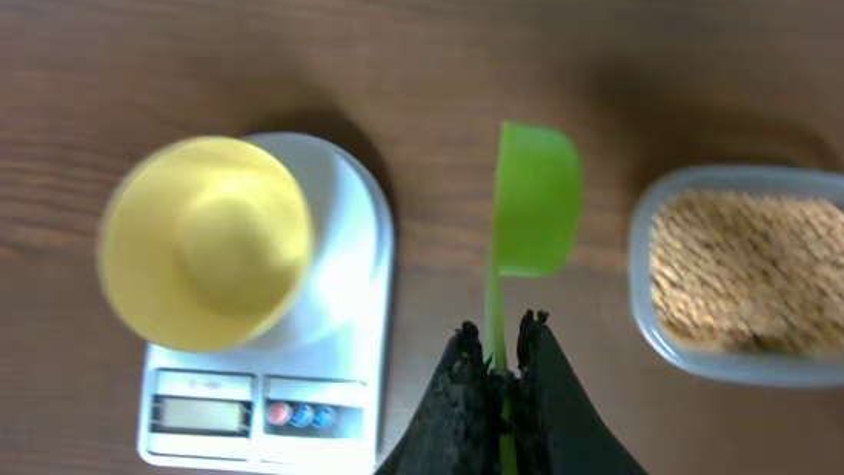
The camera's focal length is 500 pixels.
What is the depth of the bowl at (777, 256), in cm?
28.6
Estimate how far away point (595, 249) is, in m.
0.36
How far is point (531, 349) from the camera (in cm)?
8.0
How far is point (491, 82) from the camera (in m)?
0.38
